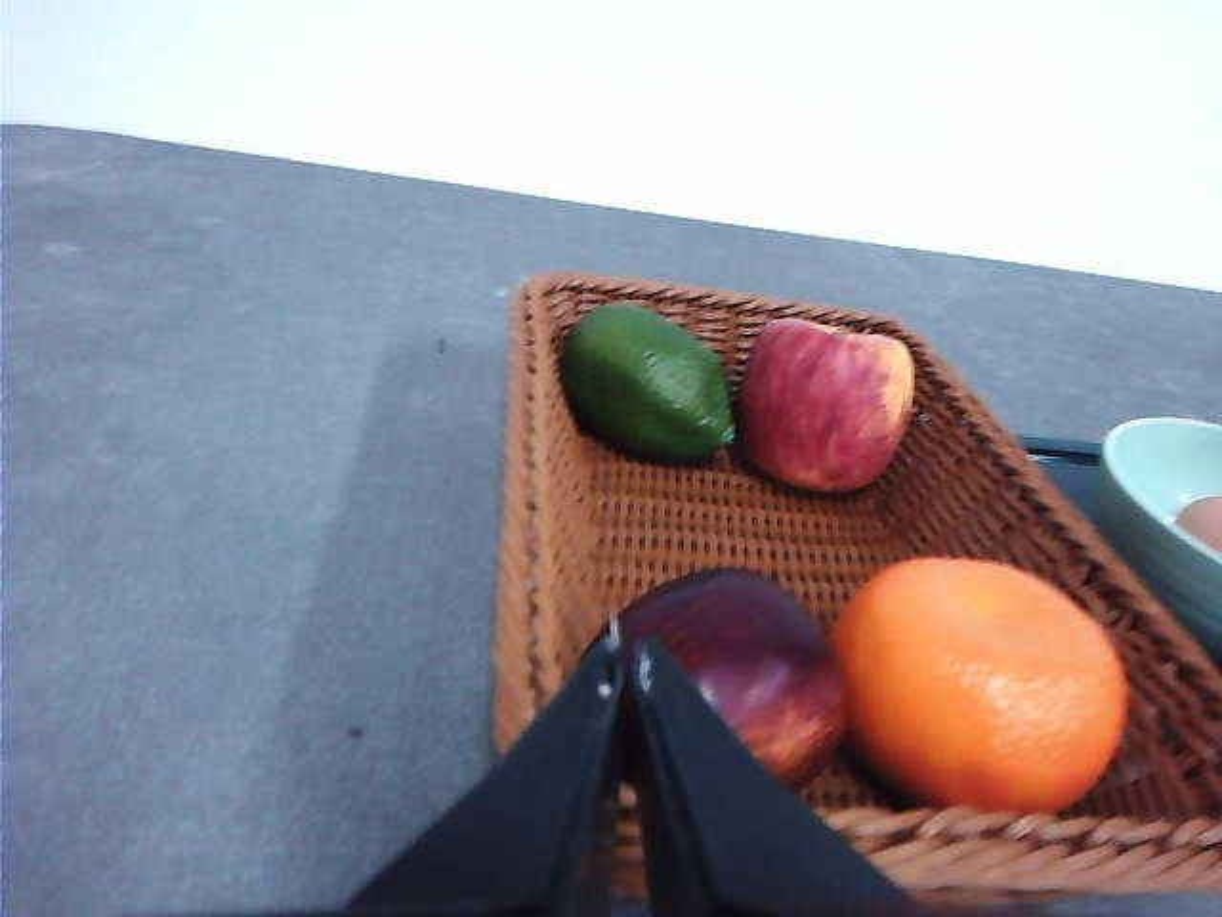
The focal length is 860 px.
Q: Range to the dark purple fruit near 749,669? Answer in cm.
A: 20.4 centimeters from the camera.
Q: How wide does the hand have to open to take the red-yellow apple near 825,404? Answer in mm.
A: About 69 millimeters, judging by the image.
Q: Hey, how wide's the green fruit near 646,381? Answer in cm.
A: 5.8 centimeters wide.
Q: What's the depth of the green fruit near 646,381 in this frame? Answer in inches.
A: Estimated at 13.7 inches.
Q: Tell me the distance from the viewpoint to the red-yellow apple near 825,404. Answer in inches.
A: 13.3 inches or so.
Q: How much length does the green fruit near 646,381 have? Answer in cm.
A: close to 8.3 centimeters
